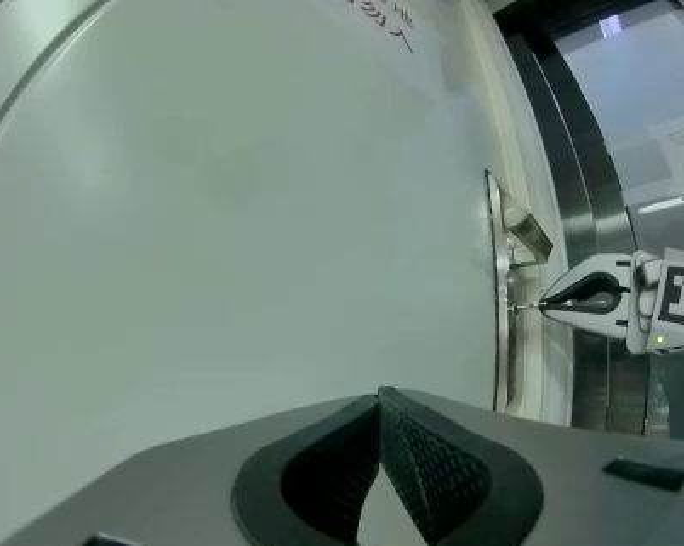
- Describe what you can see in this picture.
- A large pale door with a metal handle plate fills much of the view, while a white and grey gripper on the right holds a small metal item at the lock and another gripper's dark fingers show at the bottom.
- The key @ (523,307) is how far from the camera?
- 0.30 m.
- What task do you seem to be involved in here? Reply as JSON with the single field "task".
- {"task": "using a key in a door lock"}
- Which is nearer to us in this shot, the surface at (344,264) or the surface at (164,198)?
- The surface at (164,198).
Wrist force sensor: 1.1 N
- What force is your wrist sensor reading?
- 1.1 N
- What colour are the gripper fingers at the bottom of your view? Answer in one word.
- Black
